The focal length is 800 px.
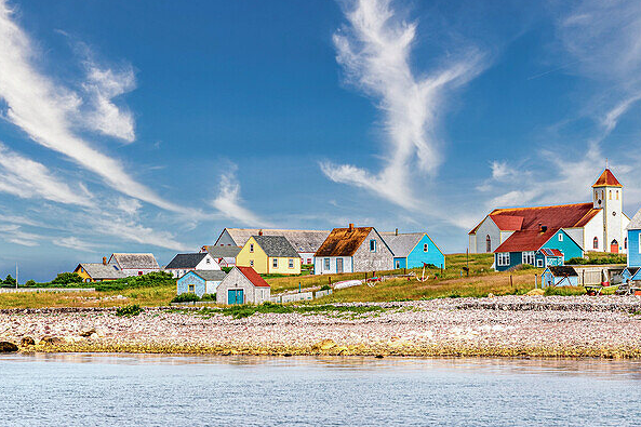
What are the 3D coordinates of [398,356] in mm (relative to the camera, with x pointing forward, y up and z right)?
(39299, -7070, 3816)

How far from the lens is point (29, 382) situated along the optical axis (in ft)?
100.0

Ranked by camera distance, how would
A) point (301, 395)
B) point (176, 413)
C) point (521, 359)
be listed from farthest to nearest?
point (521, 359)
point (301, 395)
point (176, 413)

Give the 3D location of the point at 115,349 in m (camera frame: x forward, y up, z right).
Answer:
(47.13, -8.21, -12.33)

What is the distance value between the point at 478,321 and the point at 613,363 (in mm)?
14905

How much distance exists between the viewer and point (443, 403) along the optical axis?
23.0 m

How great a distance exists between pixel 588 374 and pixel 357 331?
2059 cm

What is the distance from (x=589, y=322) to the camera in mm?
45909

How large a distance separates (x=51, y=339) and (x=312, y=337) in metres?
17.8

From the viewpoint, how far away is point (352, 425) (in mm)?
19749

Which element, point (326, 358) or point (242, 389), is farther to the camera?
point (326, 358)

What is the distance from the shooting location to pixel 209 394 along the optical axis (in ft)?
86.1

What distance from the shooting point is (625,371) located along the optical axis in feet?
100

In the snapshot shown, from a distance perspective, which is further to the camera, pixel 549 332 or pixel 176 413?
pixel 549 332

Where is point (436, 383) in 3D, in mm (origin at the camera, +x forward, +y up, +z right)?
(28128, -6005, 4060)

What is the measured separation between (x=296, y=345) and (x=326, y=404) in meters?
21.4

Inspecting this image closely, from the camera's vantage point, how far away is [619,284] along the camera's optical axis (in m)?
68.8

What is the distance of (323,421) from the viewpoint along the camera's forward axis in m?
20.4

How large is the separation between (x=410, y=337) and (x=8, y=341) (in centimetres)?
2661

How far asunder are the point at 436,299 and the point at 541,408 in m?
39.9

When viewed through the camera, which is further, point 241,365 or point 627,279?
point 627,279

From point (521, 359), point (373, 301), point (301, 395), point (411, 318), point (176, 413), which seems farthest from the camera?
point (373, 301)

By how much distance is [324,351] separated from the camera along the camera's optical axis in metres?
42.2
